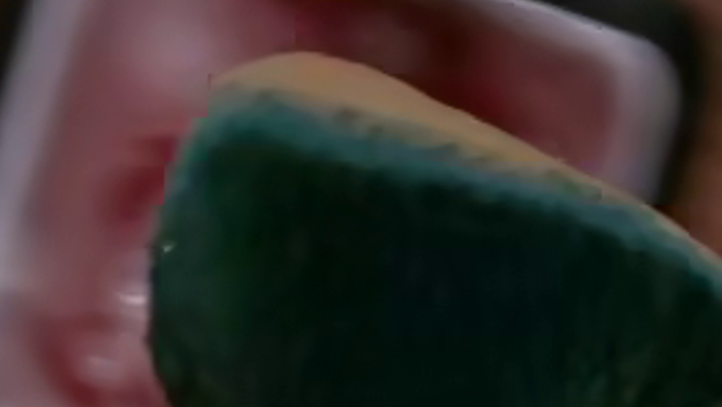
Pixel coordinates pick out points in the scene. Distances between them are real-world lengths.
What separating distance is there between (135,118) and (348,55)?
6.3 cm

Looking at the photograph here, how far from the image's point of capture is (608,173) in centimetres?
26.8

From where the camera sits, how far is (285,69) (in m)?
0.257

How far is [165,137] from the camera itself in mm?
254

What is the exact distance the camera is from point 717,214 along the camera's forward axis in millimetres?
278

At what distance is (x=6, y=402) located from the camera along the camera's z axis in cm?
24.4

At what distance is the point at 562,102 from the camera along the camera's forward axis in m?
0.267

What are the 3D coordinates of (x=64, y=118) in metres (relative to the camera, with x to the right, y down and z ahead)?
(-0.081, -0.023, 0.251)

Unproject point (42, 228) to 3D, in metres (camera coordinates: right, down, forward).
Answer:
(-0.088, 0.007, 0.249)

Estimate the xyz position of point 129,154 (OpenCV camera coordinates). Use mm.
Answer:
(-64, -13, 253)

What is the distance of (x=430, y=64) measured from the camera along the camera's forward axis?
26.5 cm

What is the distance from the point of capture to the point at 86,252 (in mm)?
249

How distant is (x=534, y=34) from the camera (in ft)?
0.881
